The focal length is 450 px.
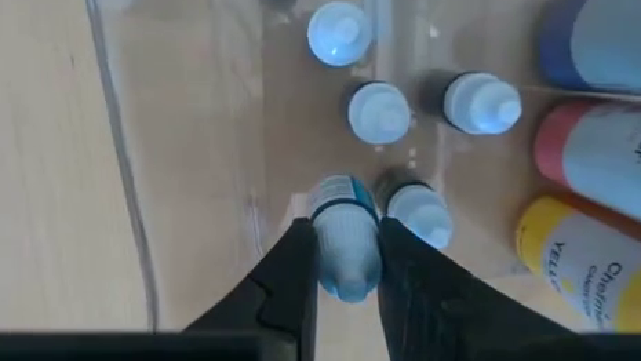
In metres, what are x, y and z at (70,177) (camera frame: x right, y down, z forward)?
(-0.091, -0.001, 0.158)

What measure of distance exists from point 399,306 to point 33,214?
0.143 m

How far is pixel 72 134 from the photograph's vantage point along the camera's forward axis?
0.505ft

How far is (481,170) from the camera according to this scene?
0.164 m

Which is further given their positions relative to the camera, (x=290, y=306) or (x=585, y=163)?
(x=585, y=163)

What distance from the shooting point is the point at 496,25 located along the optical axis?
6.06 inches

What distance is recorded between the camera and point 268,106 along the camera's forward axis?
155mm

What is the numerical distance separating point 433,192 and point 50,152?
0.443ft

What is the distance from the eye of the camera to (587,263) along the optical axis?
0.138 meters

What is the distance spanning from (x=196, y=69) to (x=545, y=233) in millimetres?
133

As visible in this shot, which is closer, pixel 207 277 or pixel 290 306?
pixel 290 306

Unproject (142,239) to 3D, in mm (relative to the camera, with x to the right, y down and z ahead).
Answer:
(-66, 22, 163)

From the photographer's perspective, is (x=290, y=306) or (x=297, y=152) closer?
(x=290, y=306)

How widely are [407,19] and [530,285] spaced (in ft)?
0.360

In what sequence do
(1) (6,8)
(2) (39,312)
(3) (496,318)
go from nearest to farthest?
1. (3) (496,318)
2. (1) (6,8)
3. (2) (39,312)

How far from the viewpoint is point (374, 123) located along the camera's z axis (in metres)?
0.133

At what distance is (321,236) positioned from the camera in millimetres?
96

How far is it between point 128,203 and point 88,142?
0.085 feet

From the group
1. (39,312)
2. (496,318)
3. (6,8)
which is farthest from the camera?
(39,312)

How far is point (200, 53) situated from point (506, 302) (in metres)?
0.123

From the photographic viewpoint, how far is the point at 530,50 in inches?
6.16

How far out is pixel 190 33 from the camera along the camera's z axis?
149 mm

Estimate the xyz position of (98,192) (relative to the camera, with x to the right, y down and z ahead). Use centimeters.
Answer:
(-8.1, 0.4, 15.9)
